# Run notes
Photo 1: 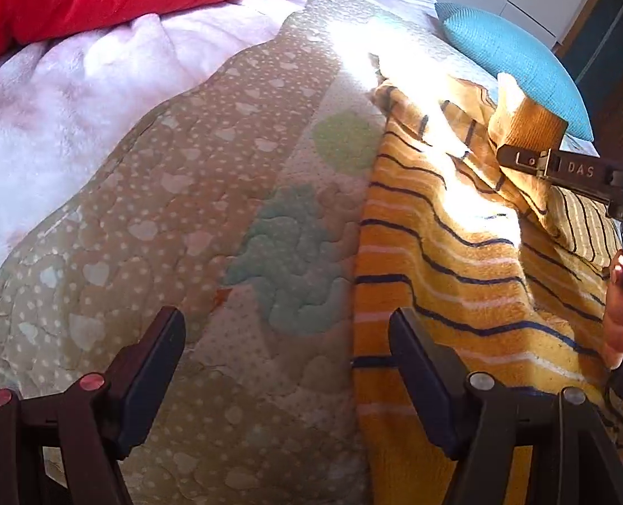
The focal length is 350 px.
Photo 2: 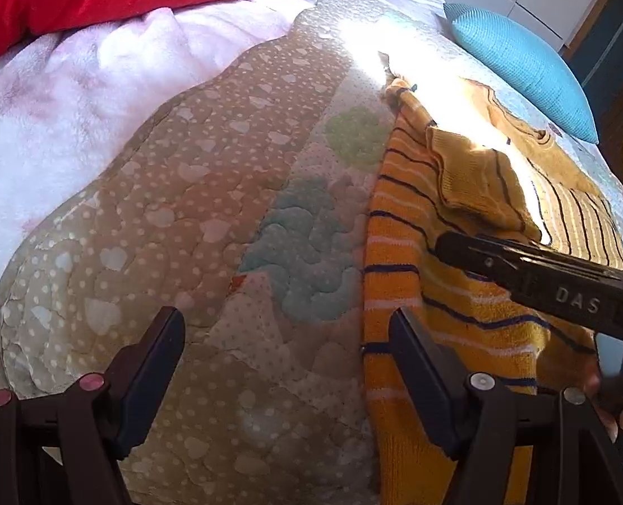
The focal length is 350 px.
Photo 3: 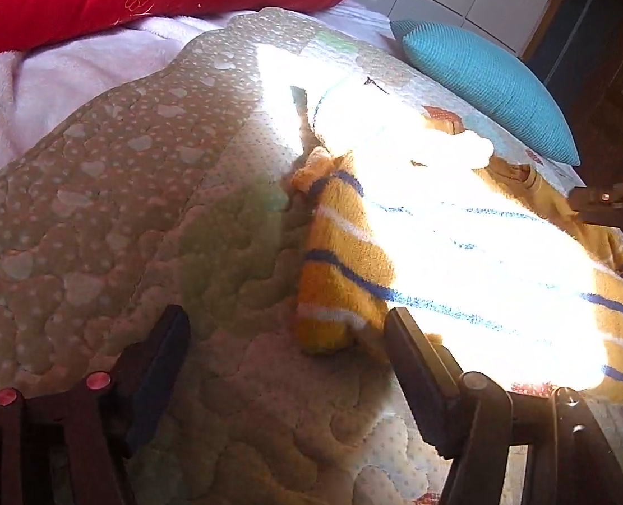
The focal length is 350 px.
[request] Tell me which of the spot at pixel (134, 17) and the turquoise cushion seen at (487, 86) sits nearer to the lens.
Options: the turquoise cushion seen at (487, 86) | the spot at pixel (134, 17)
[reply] the spot at pixel (134, 17)
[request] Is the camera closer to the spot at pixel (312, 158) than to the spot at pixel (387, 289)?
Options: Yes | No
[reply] No
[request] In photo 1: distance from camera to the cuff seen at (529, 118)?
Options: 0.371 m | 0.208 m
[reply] 0.208 m
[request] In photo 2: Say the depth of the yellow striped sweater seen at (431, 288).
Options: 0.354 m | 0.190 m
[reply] 0.190 m
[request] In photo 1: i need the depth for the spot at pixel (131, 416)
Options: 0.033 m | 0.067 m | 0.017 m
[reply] 0.067 m
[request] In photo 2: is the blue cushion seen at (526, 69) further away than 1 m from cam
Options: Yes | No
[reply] No
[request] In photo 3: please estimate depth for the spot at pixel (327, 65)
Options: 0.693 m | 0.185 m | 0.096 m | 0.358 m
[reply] 0.358 m
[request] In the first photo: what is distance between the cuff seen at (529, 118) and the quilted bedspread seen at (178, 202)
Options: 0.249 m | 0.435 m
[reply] 0.249 m
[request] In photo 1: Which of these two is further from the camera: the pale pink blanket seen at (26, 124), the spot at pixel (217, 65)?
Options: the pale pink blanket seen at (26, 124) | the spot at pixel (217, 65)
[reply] the spot at pixel (217, 65)
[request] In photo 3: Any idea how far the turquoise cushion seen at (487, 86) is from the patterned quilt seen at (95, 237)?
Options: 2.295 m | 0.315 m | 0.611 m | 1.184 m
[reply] 0.611 m
